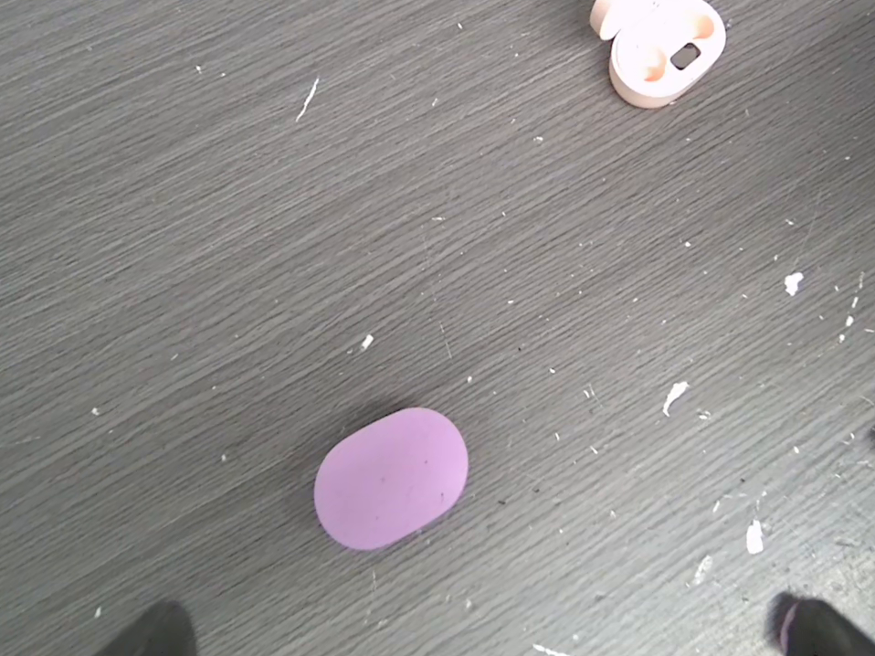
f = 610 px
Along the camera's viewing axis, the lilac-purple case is 9 inches out.
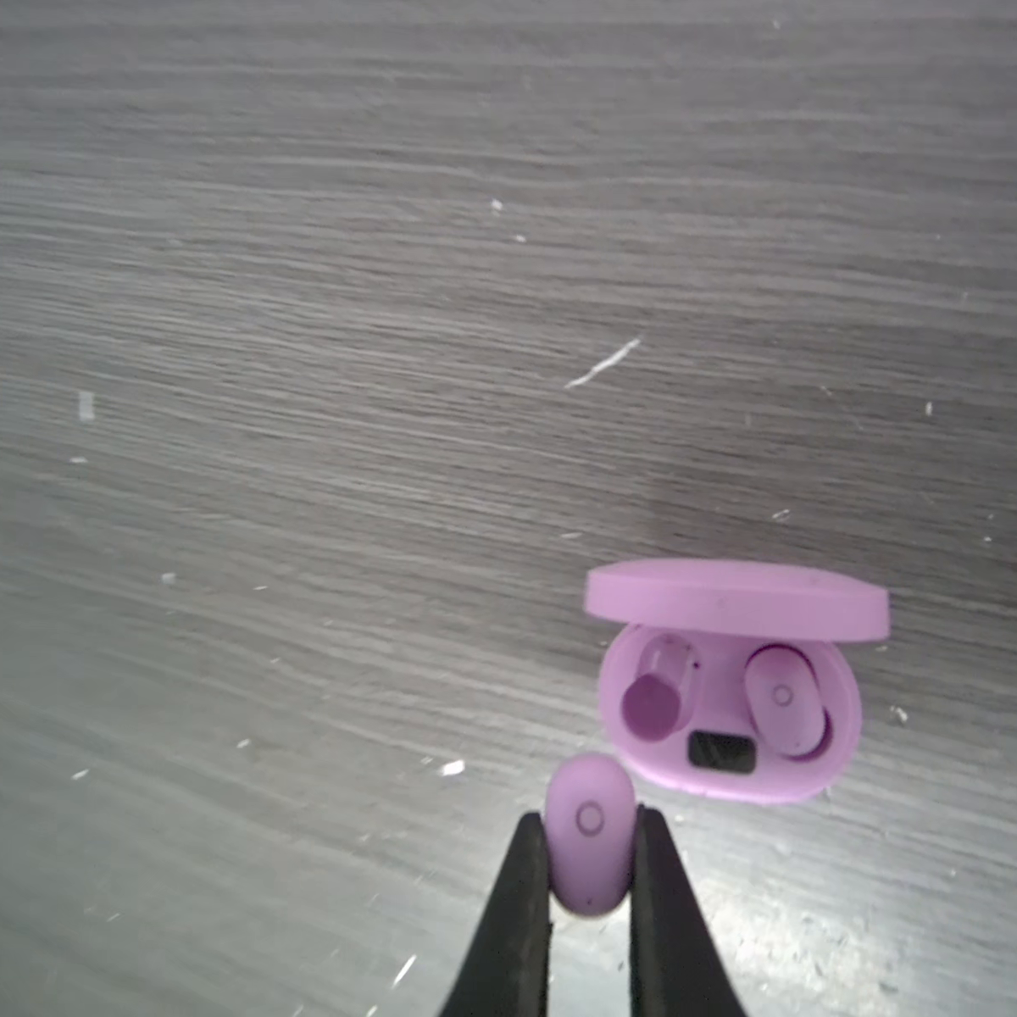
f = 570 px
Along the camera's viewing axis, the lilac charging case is 5 inches out.
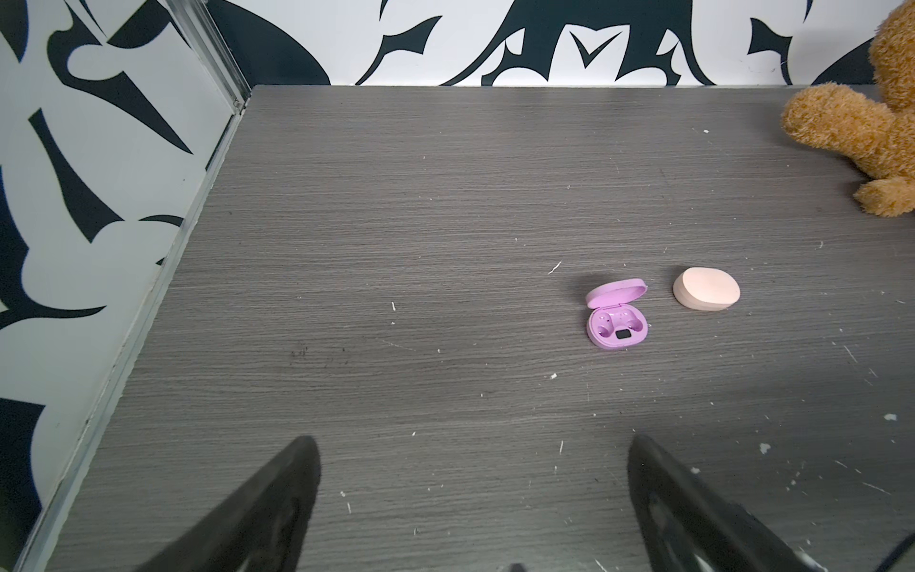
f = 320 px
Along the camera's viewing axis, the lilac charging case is 13 inches out.
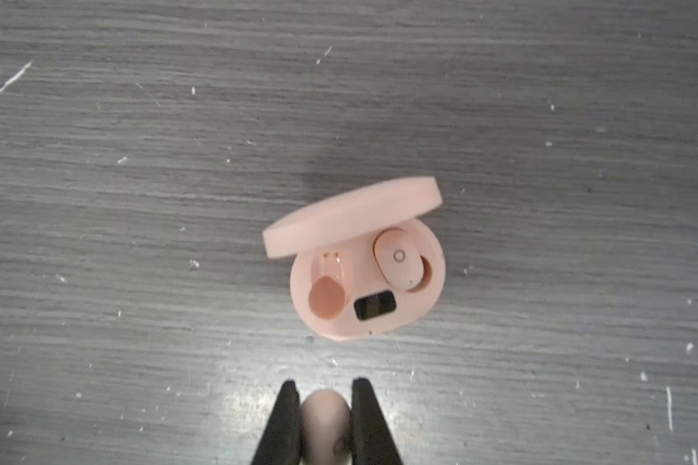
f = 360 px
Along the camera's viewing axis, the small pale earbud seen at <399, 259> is 5 inches out.
